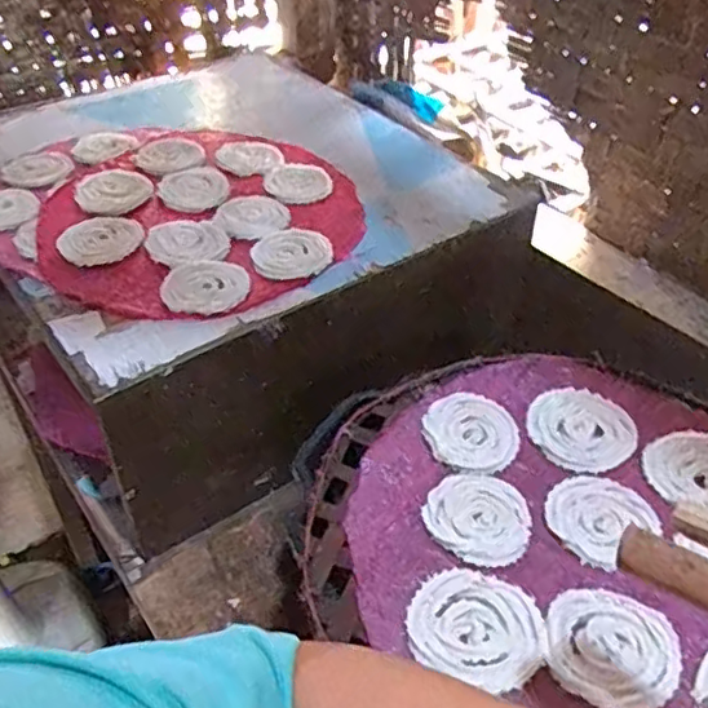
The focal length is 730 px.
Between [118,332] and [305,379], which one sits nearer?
[118,332]

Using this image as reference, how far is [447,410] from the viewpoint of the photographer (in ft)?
1.98

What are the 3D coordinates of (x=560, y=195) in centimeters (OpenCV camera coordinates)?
(31.3, -24.0, 110.7)

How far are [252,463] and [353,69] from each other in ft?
3.04

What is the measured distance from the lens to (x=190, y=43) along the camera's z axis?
134.1 cm

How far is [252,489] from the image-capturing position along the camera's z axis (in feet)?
2.60

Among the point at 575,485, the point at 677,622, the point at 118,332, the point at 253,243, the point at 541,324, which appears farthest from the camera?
the point at 541,324

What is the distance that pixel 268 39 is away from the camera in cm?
137.0

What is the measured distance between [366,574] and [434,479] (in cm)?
9.8

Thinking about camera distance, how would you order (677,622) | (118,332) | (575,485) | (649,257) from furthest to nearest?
1. (649,257)
2. (118,332)
3. (575,485)
4. (677,622)

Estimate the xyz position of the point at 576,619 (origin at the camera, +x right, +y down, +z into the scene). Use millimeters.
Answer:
(144, 171, 471)

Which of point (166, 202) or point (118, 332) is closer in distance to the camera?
point (118, 332)

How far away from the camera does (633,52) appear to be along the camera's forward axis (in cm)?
87.7

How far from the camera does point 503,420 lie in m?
0.60

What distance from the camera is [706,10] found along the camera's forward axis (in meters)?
0.77

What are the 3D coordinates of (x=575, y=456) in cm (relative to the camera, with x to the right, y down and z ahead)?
(17.6, 8.2, 57.9)

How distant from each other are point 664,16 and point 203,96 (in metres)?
0.61

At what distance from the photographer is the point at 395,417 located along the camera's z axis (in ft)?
1.97

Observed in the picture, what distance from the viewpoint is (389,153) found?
91.7 centimetres

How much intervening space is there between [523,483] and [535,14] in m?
0.70

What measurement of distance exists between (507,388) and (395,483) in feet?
0.49

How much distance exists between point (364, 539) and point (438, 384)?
0.17 meters

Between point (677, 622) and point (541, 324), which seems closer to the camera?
point (677, 622)
